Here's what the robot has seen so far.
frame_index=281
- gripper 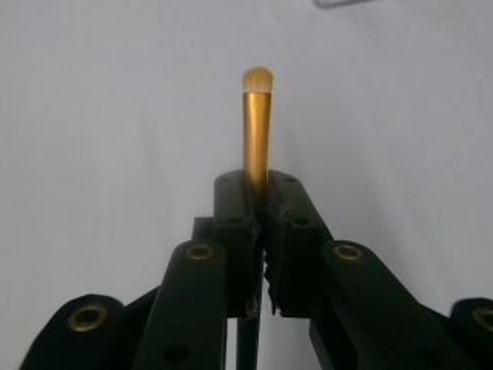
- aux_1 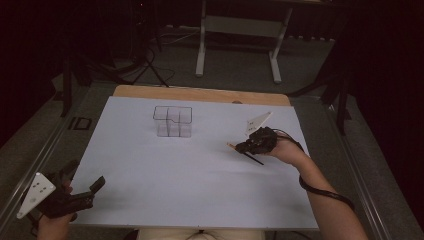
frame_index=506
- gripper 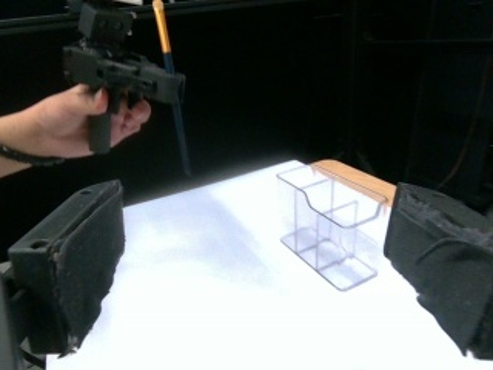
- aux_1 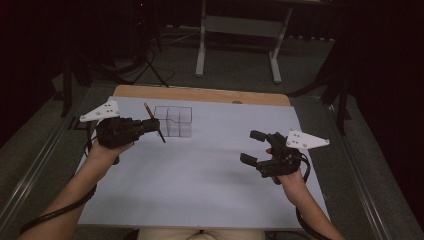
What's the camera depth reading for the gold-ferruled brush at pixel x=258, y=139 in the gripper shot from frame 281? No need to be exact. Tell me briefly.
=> Around 8 cm.
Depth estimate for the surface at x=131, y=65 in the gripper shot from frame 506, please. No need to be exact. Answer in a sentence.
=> Its depth is about 32 cm.
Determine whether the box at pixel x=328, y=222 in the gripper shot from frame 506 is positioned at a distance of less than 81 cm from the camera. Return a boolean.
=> true
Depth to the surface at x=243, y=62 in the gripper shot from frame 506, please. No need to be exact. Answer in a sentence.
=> Its depth is about 131 cm.
